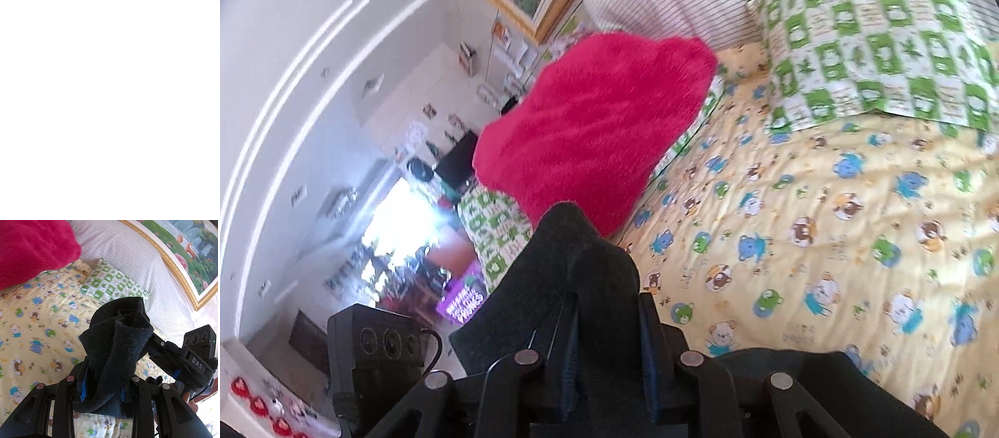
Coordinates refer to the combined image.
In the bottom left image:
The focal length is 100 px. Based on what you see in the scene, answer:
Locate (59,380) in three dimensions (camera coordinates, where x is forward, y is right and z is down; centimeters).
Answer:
(16.9, -9.7, 10.1)

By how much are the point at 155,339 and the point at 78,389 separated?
0.334 feet

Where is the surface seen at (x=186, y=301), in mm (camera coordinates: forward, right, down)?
(730, 715, -254)

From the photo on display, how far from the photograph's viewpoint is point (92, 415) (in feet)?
0.52

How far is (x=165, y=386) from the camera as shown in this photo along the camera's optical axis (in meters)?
0.06

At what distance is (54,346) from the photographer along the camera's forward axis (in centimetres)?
20.7

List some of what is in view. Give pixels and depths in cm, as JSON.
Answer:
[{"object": "bed", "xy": [21, 320], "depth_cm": 17.3}]

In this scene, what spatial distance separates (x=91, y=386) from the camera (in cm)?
8.9

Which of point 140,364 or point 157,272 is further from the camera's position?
point 157,272

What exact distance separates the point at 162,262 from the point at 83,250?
467 mm

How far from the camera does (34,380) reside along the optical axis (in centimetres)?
13.3

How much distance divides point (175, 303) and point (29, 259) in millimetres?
794

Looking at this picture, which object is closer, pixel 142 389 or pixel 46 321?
pixel 142 389

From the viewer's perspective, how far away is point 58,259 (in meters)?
0.29

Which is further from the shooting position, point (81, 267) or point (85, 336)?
point (81, 267)

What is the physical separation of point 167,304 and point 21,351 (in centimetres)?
75.1

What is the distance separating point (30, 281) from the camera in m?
0.25

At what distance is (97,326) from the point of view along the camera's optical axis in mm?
85
